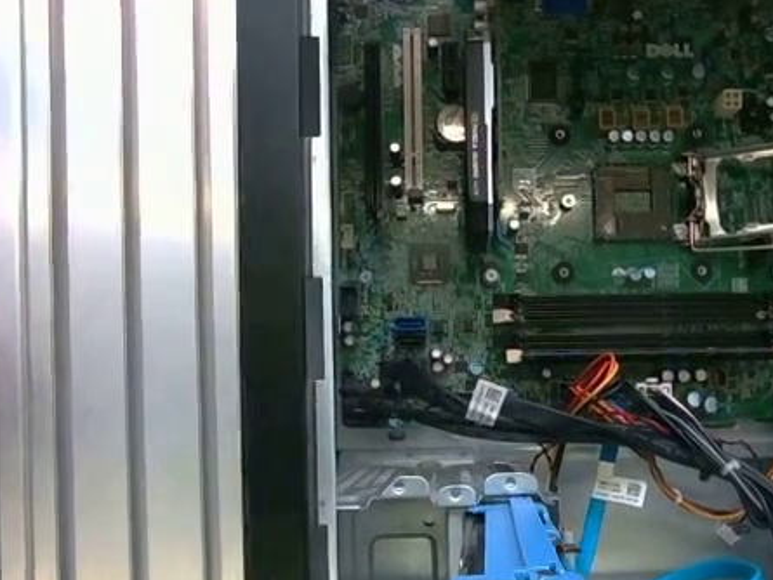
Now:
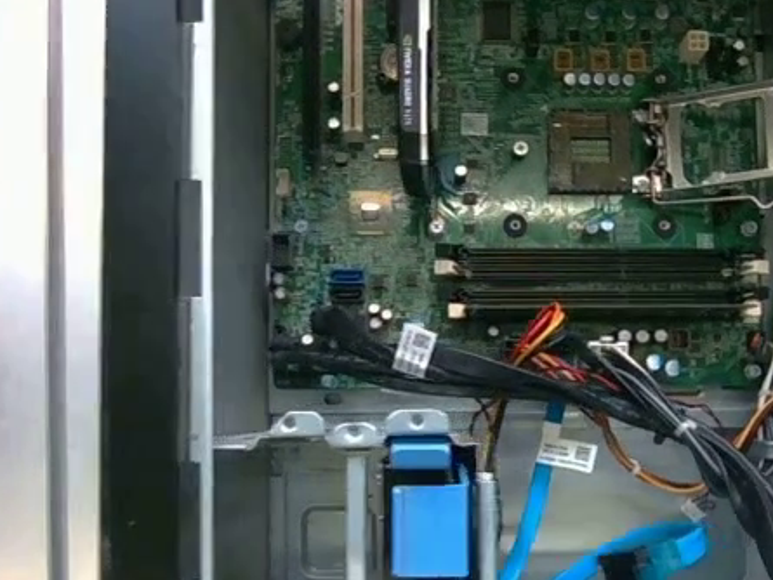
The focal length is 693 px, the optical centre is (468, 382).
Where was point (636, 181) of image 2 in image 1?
[676, 229]
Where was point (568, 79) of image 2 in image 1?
[612, 135]
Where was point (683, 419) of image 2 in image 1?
[728, 460]
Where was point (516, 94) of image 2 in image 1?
[563, 150]
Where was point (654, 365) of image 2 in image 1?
[694, 402]
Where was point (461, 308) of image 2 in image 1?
[518, 354]
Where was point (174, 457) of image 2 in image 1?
[306, 522]
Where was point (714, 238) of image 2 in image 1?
[748, 282]
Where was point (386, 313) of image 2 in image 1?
[447, 358]
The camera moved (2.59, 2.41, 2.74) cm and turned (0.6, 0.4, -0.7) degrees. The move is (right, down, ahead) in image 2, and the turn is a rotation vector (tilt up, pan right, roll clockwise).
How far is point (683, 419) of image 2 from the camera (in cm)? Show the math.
Same point in image 1: (728, 460)
Lens distortion: small
With the camera's turn undone = (728, 460) rotated by (-0.6, -0.4, 0.7) degrees = (722, 470)
Parallax in y = 470 - 419 = 51 px
Pixels from centre = 470 - 382 = 88 px
Depth = (focal length * move down - pixels from centre * move ahead) / parallax = (693 * 2.41 - 88 * 2.74) / 51 = (1670.13 - 241.12) / 51 = 1429.01 / 51 = 28.0 cm
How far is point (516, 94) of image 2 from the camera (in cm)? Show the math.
Same point in image 1: (563, 150)
Lens distortion: small
With the camera's turn undone = (563, 150) rotated by (-0.6, -0.4, 0.7) degrees = (561, 159)
Parallax in y = 159 - 94 = 65 px
Pixels from centre = 159 - 382 = -223 px
Depth = (focal length * move down - pixels from centre * move ahead) / parallax = (693 * 2.41 - (-223) * 2.74) / 65 = (1670.13 - (-611.02)) / 65 = 2281.15 / 65 = 35.1 cm
